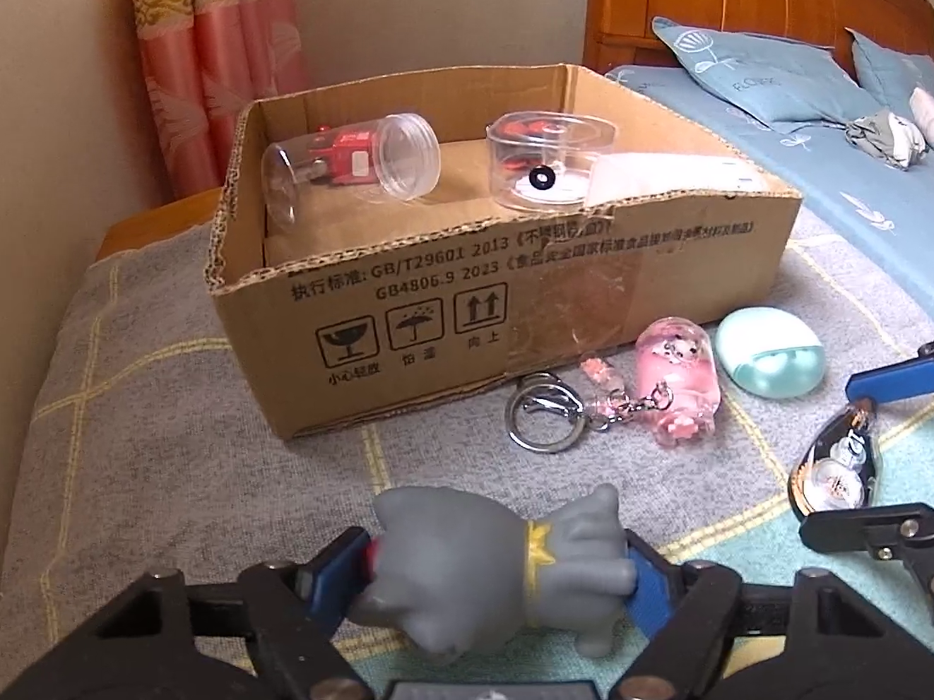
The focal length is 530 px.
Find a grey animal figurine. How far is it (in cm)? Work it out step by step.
Position in the image: (498, 568)
Endpoints: (371, 572), (637, 571)
Apparent size = sqrt((637 - 371)**2 + (572 - 571)**2) = 266 px
Real size ~ 6.3 cm
Distance from the camera = focal length * real size / apparent size = 530 * 6.3 / 266 = 12.6 cm
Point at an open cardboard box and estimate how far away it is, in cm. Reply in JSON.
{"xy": [498, 292], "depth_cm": 18.3}
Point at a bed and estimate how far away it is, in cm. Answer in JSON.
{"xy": [887, 186], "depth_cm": 71.0}
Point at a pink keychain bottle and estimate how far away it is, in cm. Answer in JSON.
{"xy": [678, 381], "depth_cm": 19.2}
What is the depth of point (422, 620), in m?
0.114
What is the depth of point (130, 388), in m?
0.212
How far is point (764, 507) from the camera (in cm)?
18.6
